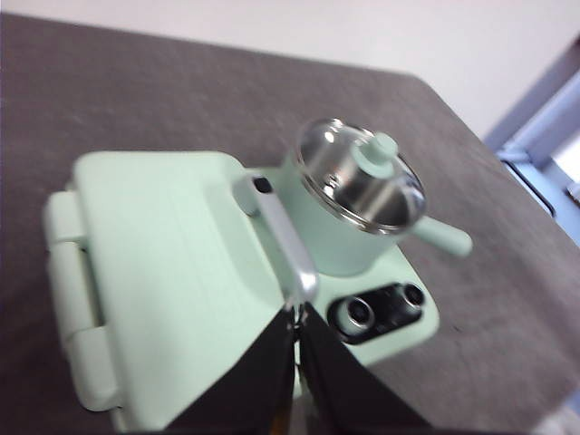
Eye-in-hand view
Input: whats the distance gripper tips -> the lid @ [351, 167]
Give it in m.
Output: Around 0.310m
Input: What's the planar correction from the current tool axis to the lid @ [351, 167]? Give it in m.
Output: Right: 0.054m; down: 0.027m
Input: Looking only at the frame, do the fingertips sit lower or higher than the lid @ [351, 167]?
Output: Lower
